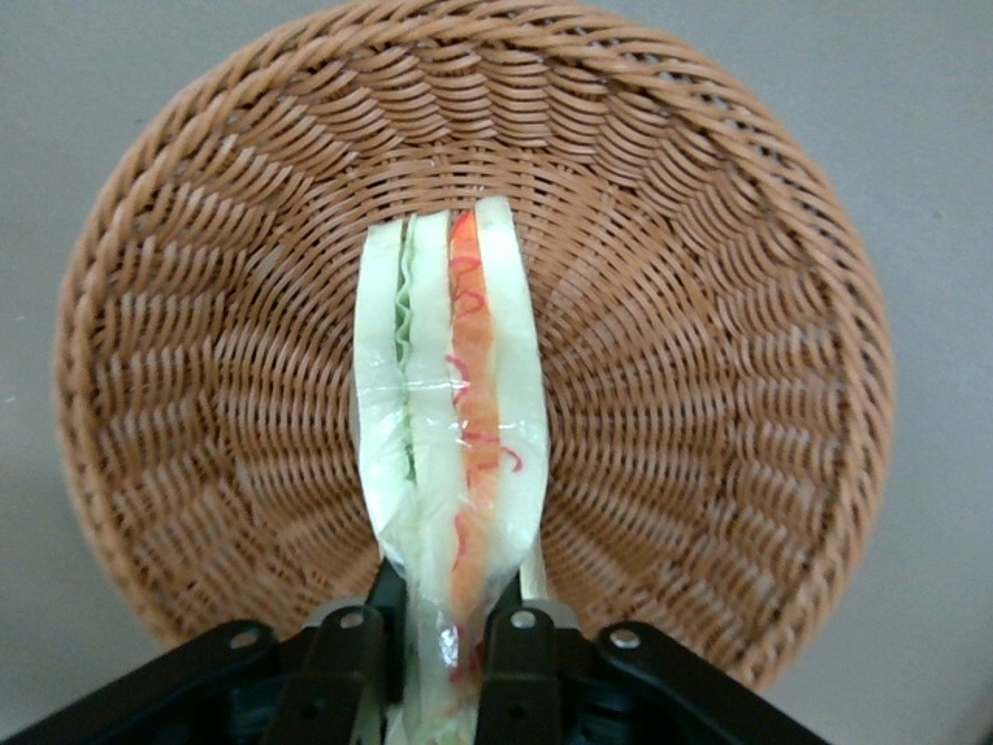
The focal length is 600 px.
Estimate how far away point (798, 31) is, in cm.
22.5
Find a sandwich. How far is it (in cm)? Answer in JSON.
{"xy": [450, 450], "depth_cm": 14.9}
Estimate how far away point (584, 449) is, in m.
0.253
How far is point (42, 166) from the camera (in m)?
0.247
